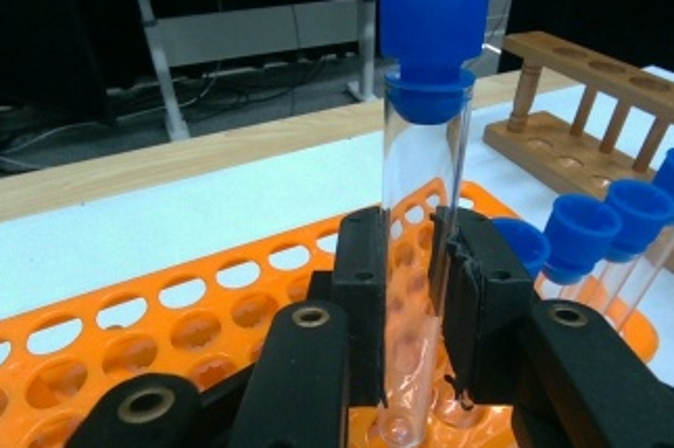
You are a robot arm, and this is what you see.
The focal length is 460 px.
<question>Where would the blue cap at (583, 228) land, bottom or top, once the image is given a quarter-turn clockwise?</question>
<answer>bottom</answer>
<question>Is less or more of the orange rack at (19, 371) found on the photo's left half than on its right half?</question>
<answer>more</answer>
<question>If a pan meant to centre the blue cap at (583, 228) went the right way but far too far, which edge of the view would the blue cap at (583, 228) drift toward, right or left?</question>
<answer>left</answer>
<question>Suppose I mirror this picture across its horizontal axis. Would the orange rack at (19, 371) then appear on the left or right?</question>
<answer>left</answer>
